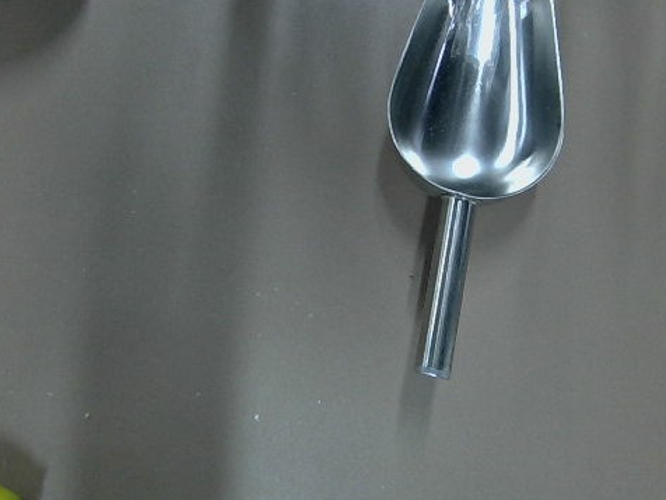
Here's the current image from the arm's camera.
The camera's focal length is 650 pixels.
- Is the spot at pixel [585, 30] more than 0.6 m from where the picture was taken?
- No.
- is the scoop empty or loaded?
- empty
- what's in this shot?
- A shiny metal scoop lies on a plain grey-brown surface, with a bit of something yellow-green in the bottom-left corner.
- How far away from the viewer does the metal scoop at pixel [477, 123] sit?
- Approximately 0.357 m.
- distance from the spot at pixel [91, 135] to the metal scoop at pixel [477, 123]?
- Approximately 0.224 m.
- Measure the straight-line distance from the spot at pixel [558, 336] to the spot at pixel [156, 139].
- Approximately 0.265 m.
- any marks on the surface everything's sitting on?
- It's mostly plain, with a few small pale specks scattered on it.
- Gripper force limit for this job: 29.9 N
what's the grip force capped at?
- 29.9 N
